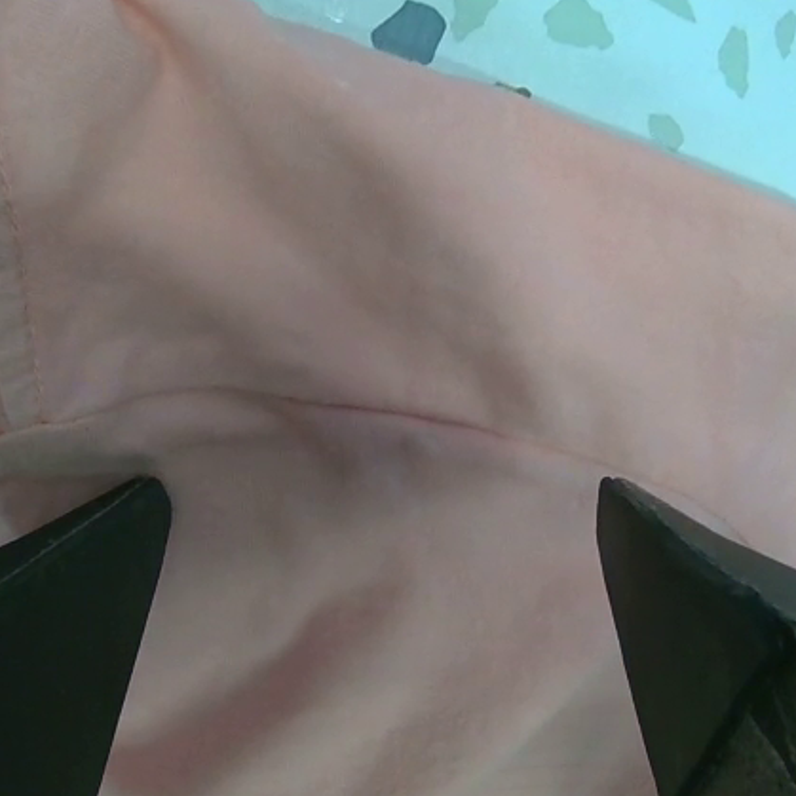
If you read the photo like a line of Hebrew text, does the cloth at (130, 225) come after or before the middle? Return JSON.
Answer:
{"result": "after"}
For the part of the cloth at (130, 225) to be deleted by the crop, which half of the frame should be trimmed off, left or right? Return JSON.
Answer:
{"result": "left"}
